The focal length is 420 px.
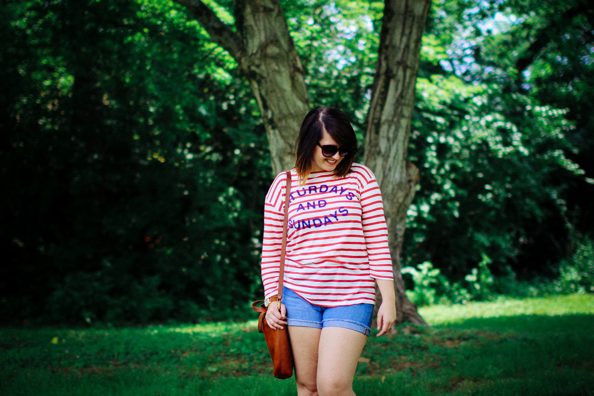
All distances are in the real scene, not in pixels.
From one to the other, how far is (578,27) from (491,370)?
24.5 ft

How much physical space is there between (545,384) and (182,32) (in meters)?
6.31

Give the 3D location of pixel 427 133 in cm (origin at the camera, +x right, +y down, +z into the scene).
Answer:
(279, -139, 901)

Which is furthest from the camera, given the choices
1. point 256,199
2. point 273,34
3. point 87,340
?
point 256,199

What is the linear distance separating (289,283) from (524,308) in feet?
27.2

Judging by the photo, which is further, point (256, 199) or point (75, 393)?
point (256, 199)

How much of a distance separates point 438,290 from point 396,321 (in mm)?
5193

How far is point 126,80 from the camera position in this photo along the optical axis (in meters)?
7.88

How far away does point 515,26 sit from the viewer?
10102mm

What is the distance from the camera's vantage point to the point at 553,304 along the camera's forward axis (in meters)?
8.87

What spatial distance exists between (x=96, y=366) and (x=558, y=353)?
4.72 m

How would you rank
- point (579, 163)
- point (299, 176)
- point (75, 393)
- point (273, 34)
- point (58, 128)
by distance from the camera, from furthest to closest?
point (579, 163), point (58, 128), point (273, 34), point (75, 393), point (299, 176)

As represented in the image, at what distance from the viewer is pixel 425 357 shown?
436cm

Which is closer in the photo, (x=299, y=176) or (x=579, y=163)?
(x=299, y=176)

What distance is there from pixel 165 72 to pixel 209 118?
1230 mm

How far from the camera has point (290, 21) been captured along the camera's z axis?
316 inches

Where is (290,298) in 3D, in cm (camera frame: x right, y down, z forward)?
(-3, 51, 212)

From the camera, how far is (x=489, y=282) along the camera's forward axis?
1048cm

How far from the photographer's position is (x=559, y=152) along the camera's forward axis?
988 cm

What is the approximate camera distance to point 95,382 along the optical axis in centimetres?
370

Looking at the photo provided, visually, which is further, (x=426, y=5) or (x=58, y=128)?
(x=58, y=128)

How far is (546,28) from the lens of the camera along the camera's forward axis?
6.82 meters

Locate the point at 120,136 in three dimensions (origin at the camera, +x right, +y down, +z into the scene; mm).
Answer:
(-3445, -1200, 8211)
